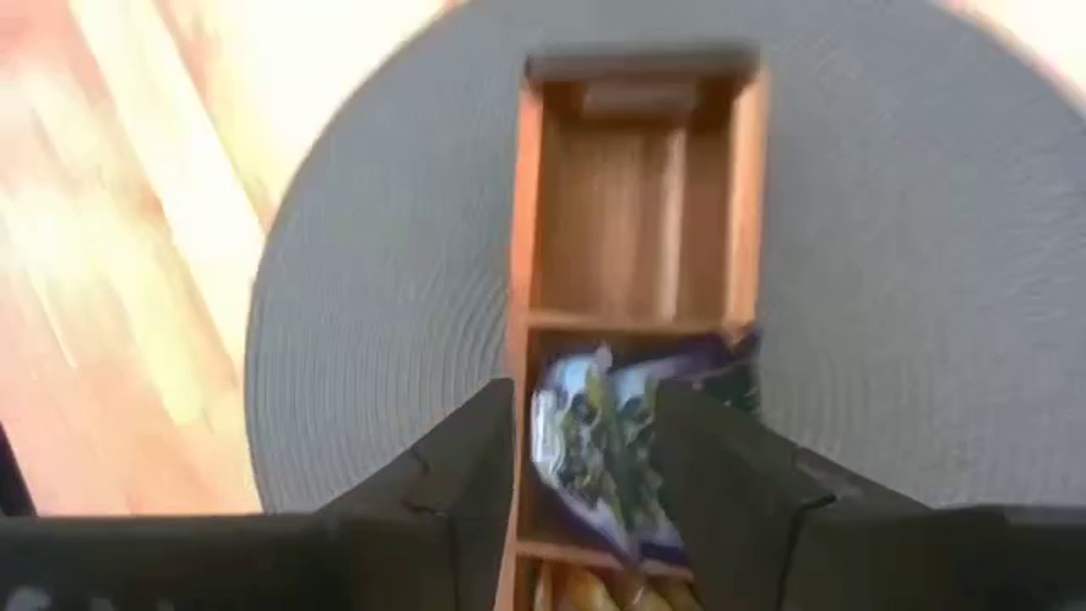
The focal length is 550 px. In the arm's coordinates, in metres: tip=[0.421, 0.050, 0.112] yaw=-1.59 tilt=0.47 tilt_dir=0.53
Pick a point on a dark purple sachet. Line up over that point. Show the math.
Dark purple sachet: pixel (620, 445)
Where the gripper would land: (624, 376)
Gap right in the image ≈ -0.001 m
Gap up in the image ≈ -0.019 m
Image right, in the arm's axes = (cos(yaw), sin(yaw)) = (cos(-1.59), sin(-1.59)) = (-0.019, -1.000)
Image up, in the arm's axes = (-sin(yaw), cos(yaw)) = (1.000, -0.019)
Move = gap right × image right + gap up × image up = -0.001 × (-0.019, -1.000) + (-0.019) × (1.000, -0.019) = (-0.019, 0.001) m
Target = tip + move = (0.421, 0.050) + (-0.019, 0.001) = (0.402, 0.051) m
Length of the move = √((-0.019)² + 0.001²) = 0.019 m
Lined up before the move (within 0.02 m)? 0.019 < 0.02, so yes
